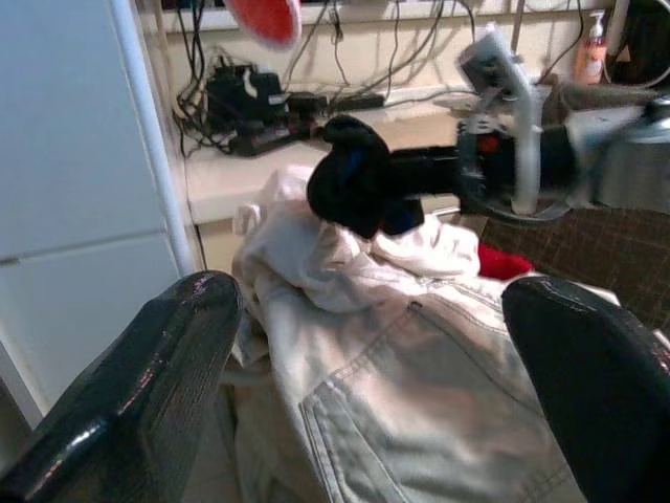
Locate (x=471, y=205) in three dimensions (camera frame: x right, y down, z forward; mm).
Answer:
(87, -31, 280)

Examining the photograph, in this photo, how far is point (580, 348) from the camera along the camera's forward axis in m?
0.07

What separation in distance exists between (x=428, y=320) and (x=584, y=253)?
0.34m

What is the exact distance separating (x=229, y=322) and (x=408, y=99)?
1121 millimetres

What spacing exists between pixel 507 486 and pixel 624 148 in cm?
21.7

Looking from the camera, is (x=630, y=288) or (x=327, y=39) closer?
(x=630, y=288)

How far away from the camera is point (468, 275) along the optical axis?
0.42m

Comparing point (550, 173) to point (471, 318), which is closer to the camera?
point (550, 173)

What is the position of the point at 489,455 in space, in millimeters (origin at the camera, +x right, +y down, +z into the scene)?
(97, 131, 273)

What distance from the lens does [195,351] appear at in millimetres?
74

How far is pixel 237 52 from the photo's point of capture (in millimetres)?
958

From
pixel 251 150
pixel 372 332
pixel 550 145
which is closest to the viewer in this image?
pixel 550 145

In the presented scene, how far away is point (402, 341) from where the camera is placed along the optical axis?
0.32 metres

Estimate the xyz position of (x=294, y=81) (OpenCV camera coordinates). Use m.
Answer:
(-0.108, -0.416, 1.029)

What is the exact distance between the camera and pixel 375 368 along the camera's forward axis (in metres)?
0.30

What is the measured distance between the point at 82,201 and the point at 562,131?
12.15 inches

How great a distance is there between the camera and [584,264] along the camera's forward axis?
1.825 ft

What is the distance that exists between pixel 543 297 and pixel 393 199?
9.09 inches

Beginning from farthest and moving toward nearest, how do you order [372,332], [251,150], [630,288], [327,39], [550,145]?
1. [327,39]
2. [251,150]
3. [630,288]
4. [372,332]
5. [550,145]

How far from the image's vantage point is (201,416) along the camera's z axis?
78mm

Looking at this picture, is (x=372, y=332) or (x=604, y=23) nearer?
(x=372, y=332)

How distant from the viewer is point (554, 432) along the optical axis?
83 millimetres

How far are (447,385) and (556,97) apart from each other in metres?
0.52
